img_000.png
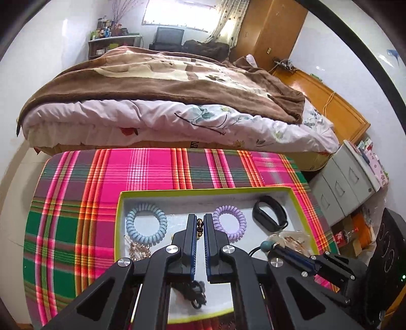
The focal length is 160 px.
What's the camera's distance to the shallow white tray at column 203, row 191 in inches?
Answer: 8.1 inches
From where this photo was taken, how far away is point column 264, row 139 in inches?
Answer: 23.9 inches
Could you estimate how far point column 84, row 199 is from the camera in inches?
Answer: 7.0 inches
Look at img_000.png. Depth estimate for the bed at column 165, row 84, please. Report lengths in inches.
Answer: 23.8 inches
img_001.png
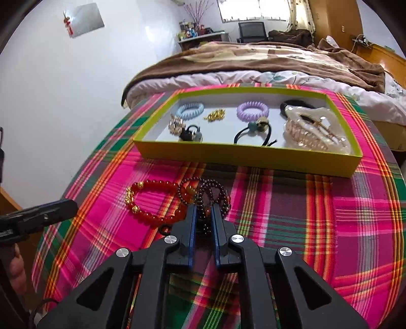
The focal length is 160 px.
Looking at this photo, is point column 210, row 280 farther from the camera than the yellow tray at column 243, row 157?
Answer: no
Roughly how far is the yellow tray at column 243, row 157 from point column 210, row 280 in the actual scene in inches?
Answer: 4.6 inches
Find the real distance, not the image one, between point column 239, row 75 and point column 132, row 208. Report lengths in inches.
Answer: 24.0 inches
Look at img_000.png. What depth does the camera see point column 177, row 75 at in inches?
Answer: 28.7 inches
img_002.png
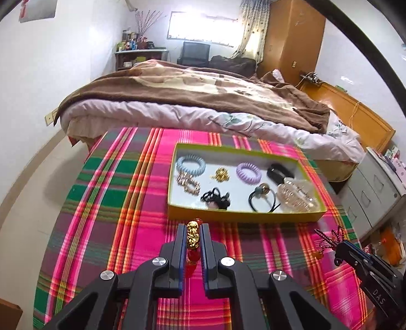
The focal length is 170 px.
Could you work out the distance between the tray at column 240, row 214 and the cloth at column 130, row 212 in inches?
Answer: 6.1 inches
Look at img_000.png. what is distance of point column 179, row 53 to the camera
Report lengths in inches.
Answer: 50.3 inches
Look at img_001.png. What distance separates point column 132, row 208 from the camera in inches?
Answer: 6.1 inches
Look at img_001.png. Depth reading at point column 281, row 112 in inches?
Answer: 8.3 inches
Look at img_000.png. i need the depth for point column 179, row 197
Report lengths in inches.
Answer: 8.0 inches
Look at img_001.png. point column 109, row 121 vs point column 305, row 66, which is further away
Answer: point column 109, row 121
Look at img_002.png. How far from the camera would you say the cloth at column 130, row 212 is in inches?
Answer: 8.7 inches
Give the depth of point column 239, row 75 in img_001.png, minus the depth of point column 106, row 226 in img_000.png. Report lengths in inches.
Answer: 14.3 inches
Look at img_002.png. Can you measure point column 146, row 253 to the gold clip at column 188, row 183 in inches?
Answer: 5.4 inches
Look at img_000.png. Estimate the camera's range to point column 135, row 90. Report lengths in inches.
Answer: 19.3 inches
